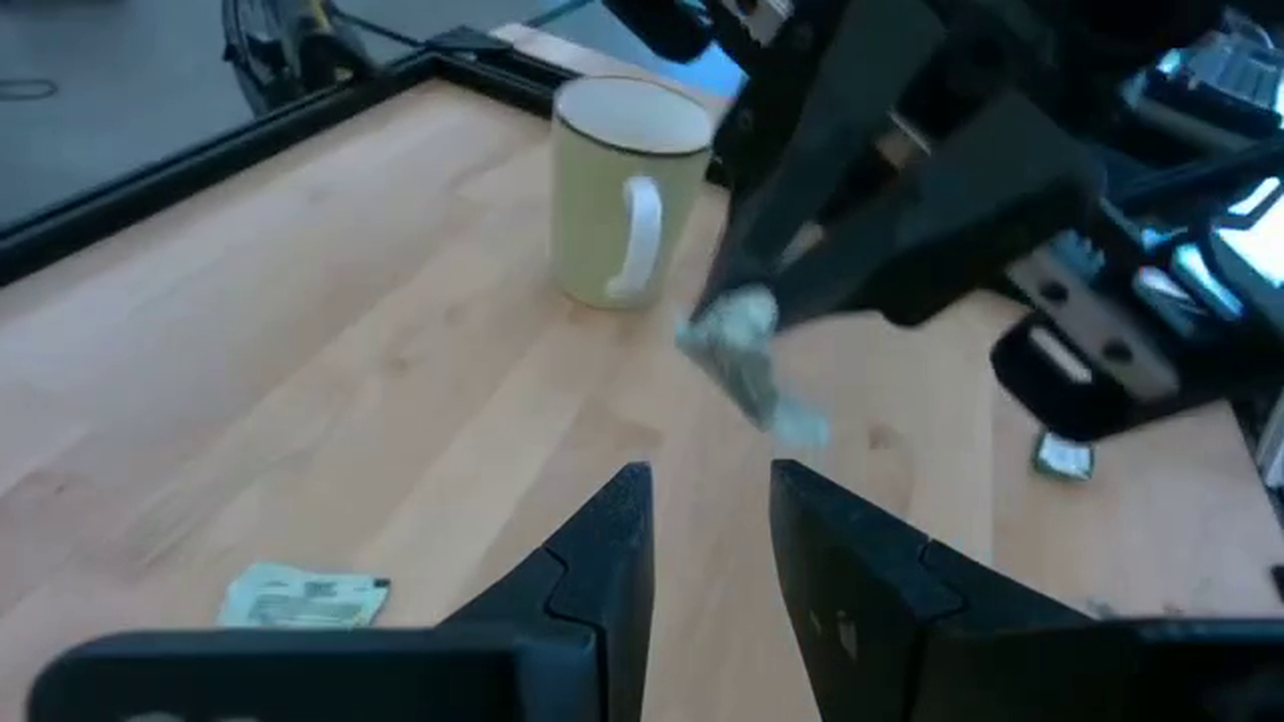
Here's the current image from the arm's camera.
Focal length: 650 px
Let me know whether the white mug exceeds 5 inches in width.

No

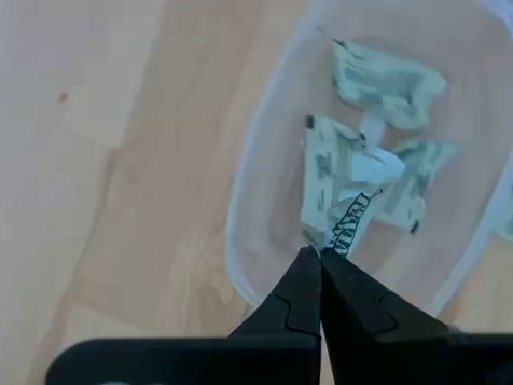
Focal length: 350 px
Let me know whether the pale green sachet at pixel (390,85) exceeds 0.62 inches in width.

Yes

